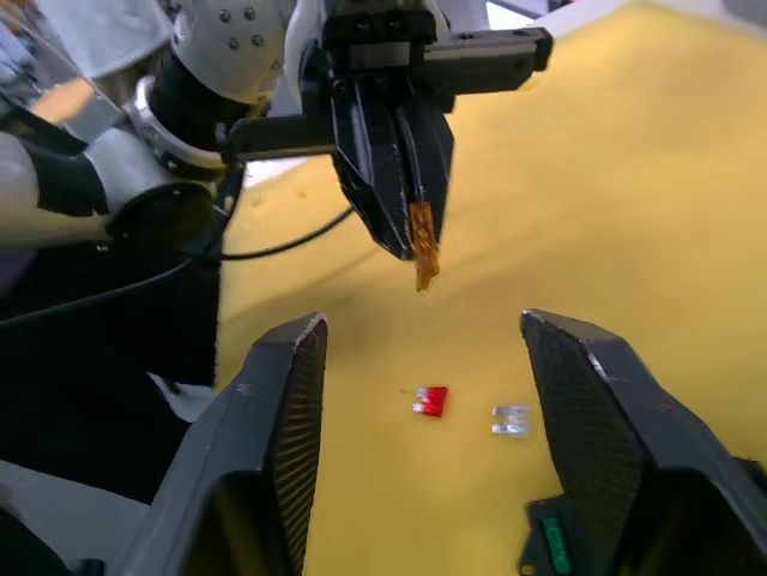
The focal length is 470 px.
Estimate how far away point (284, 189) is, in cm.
51.9
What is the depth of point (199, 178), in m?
0.287
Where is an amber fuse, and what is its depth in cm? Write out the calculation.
Location: (422, 256)
Opposite edges: (422, 202), (428, 285)
Size in the image = √((428 − 422)² + (285 − 202)²) = 83 px
Real size ≈ 2.1 cm
Distance from the camera = focal length × real size / size in the image = 470 × 2.1 / 83 = 11.9 cm
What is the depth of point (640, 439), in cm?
5.9
